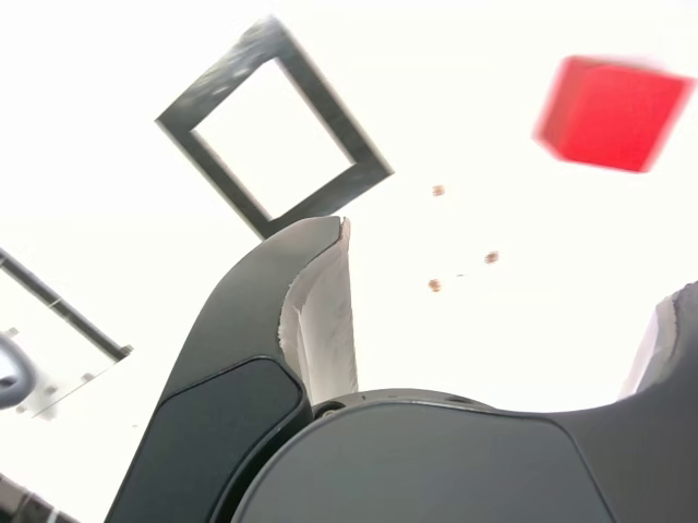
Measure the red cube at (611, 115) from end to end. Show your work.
Actual span ≈ 5.0 cm
Endpoints: (551, 100), (667, 129)
Span in the image = √((667 - 551)² + (129 - 100)²) = 120 px
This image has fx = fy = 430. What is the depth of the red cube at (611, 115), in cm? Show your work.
Depth = focal length × actual span / span in the image = 430 × 5.0 / 120 = 17.9 cm
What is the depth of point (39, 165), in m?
0.272
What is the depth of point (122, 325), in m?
0.335
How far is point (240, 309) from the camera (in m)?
0.083
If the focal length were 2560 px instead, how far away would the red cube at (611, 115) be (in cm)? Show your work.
Depth = focal length × actual span / span in the image = 2560 × 5.0 / 120 = 106.7 cm
